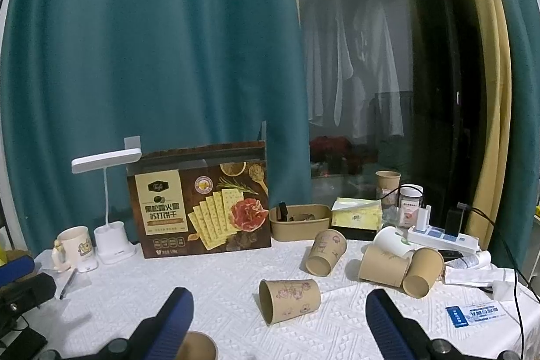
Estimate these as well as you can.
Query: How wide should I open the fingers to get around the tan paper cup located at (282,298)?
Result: 0.060 metres
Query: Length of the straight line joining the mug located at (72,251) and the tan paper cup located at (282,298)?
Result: 0.558 metres
